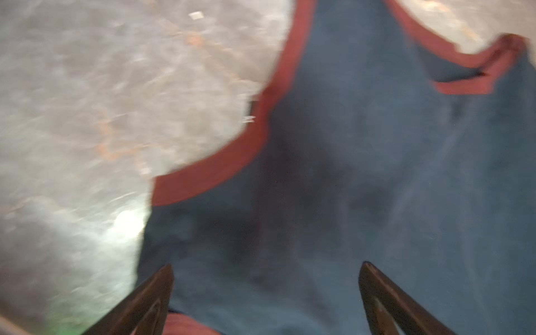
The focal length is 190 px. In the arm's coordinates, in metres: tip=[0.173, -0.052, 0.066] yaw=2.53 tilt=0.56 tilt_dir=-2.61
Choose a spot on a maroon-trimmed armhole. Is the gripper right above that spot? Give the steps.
Maroon-trimmed armhole: at (220, 162)
Spot straight below the gripper: (245, 236)
Gap right in the picture: about -0.020 m
Gap up in the picture: about 0.056 m
Picture right, in the arm's axes = (cos(yaw), sin(yaw)) = (cos(2.53), sin(2.53)) = (-0.819, 0.574)
Picture up, in the arm's axes = (-sin(yaw), cos(yaw)) = (-0.574, -0.819)
Move = gap right * picture right + gap up * picture up = -0.020 * (-0.819, 0.574) + 0.056 * (-0.574, -0.819) = (-0.016, -0.057) m
Target = tip + move = (0.173, -0.052) + (-0.016, -0.057) = (0.157, -0.109) m
Length of the move = sqrt((-0.016)^2 + (-0.057)^2) = 0.059 m
Lined up (within 0.02 m)? 0.059 >= 0.02, so no
